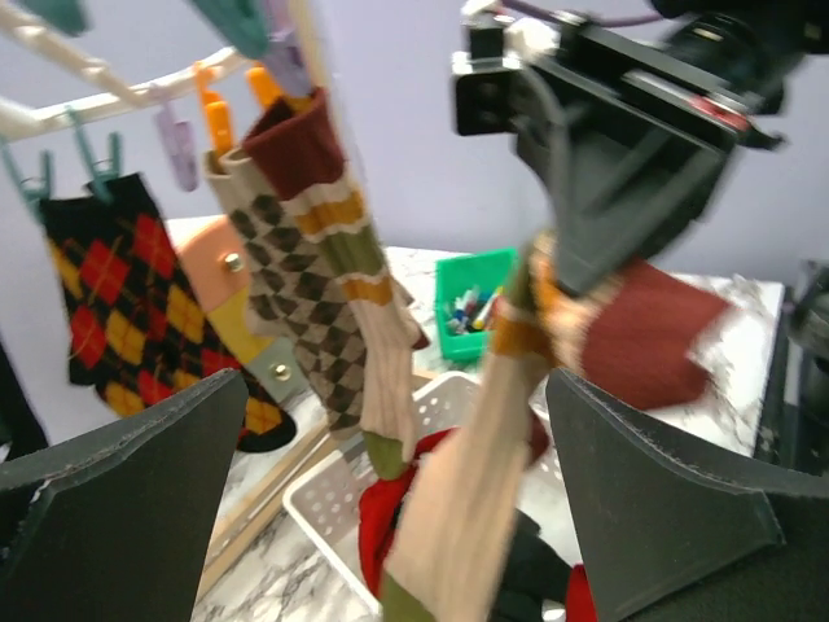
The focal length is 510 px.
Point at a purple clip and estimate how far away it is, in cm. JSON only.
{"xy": [176, 132], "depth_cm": 38.5}
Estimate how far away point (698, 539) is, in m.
0.070
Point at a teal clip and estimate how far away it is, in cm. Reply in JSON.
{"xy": [101, 174], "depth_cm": 39.4}
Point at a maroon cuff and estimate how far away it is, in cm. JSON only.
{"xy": [294, 149], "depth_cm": 26.6}
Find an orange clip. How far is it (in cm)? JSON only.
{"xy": [214, 106], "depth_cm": 34.9}
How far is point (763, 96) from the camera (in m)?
0.241
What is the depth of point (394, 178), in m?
1.007
